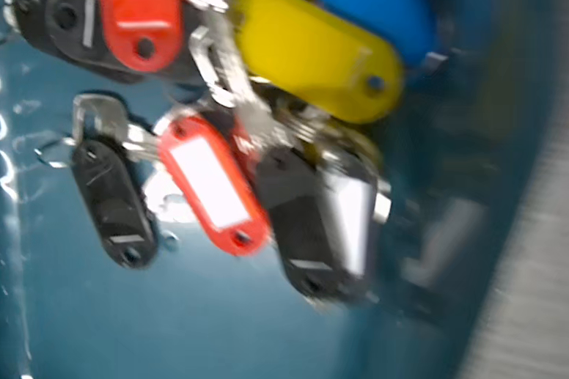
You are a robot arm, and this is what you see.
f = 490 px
Relative to the camera, the yellow-tagged key at [325, 61] sits at a depth of 12.4cm.
Judging from the image, the yellow-tagged key at [325, 61] is about 4.5cm long.
In camera coordinates, the black-tagged key at [110, 192] has a depth of 16.0cm.
The actual distance between the yellow-tagged key at [325, 61] and the black-tagged key at [110, 192] is close to 8.1cm.
